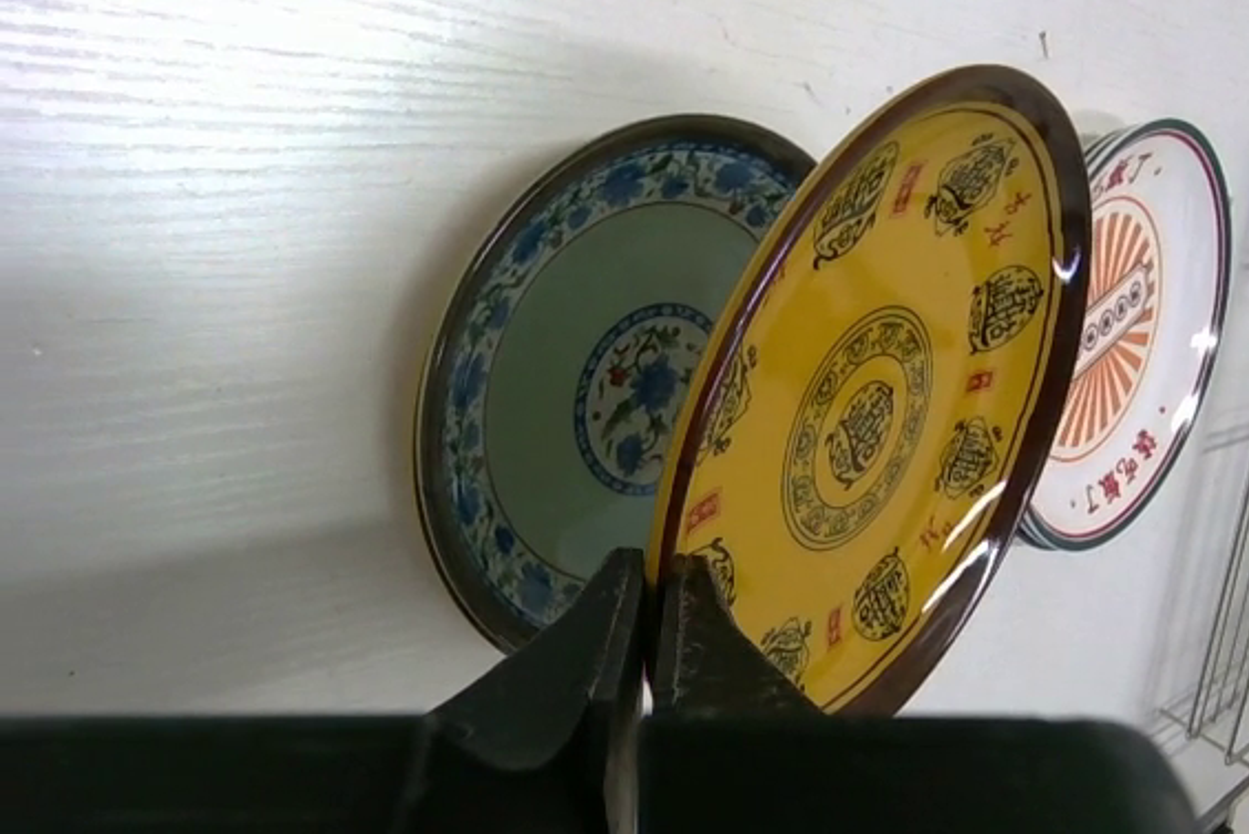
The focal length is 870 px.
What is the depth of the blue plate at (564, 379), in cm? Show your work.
Physical size ≈ 13.0 cm
Opposite edges: (463, 612), (683, 116)
Size in pixels = sqrt((683 - 463)^2 + (612 - 116)^2) = 543 px
Distance = focal length * physical size / size in pixels = 870 * 13.0 / 543 = 20.8 cm
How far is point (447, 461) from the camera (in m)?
0.196
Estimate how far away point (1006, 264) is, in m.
0.195
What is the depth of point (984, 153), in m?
0.169
